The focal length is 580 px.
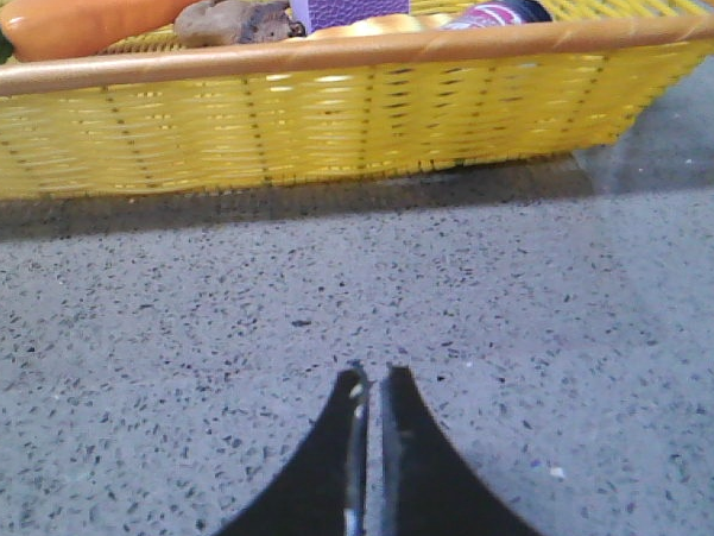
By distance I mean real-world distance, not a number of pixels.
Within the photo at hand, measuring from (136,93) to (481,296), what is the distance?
0.439 feet

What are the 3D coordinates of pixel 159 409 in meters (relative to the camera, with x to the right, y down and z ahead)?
(-0.056, 0.040, 0.169)

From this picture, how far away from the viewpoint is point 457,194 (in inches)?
9.90

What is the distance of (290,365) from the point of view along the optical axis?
180mm

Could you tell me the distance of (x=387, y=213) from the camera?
0.795 ft

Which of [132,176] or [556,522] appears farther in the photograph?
[132,176]

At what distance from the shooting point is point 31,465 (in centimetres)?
15.7

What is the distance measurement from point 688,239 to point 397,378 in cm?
16.7

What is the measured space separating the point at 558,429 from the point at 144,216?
0.594ft

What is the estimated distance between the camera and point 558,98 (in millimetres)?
214

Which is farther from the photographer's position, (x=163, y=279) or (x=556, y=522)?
(x=163, y=279)

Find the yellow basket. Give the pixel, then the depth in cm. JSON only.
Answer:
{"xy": [341, 108], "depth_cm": 20.8}

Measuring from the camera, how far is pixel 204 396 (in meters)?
0.17

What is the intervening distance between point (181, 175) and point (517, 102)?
0.13 m

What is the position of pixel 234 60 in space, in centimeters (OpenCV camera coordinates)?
(-3.9, -6.6, 18.5)

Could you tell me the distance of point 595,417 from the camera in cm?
16.1

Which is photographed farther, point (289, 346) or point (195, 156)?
point (195, 156)

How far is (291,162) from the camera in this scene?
234 mm
